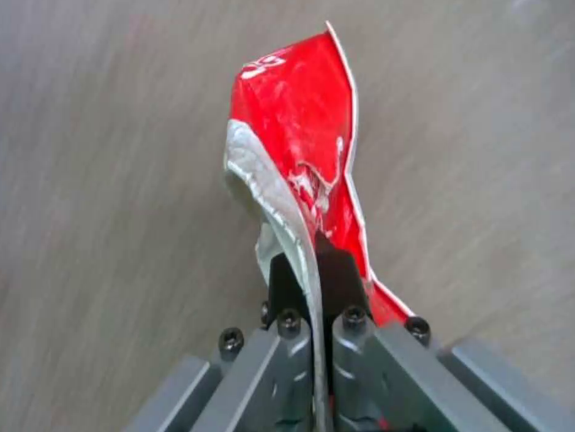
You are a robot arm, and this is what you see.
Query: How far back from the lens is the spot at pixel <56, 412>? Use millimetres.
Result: 128 millimetres from the camera.
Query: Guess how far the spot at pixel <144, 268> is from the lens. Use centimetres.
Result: Around 15.5 centimetres.
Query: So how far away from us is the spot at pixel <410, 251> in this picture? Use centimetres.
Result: The spot at pixel <410, 251> sits about 20.0 centimetres away.
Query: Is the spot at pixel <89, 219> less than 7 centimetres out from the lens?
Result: no
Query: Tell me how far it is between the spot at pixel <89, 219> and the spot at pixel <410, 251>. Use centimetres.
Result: 19.1 centimetres
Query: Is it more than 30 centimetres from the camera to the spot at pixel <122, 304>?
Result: no
